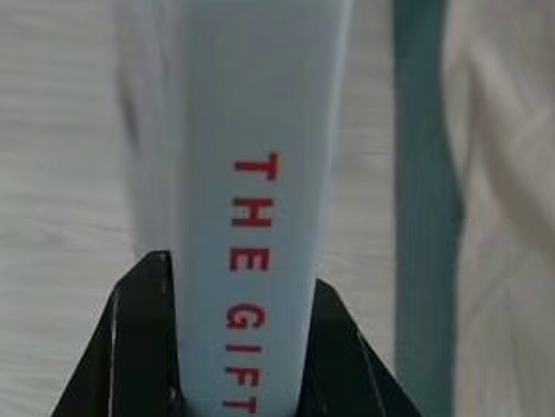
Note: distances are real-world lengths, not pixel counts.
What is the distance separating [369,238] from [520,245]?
33.7 centimetres

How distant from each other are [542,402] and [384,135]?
1.519 ft

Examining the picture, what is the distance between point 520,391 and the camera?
466 mm

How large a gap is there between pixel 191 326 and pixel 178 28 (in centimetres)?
2.6

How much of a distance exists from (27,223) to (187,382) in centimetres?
75.8

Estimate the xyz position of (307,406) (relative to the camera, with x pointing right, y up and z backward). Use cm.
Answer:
(0.3, -1.9, -7.6)

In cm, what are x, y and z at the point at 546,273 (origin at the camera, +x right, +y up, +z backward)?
(14.9, -3.7, -46.0)

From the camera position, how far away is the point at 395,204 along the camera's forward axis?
0.84 m

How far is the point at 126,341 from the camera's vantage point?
2.98 inches

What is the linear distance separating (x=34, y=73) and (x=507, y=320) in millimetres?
593

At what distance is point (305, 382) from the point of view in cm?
7.7

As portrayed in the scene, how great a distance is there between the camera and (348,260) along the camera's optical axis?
2.660ft

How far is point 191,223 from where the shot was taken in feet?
0.20

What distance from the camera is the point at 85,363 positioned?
7.6 centimetres

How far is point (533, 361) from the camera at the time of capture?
46.0 cm

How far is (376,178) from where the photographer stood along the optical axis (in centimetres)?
84.9

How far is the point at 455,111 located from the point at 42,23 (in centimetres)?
51.8

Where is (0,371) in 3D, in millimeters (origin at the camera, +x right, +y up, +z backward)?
(-277, -164, -732)
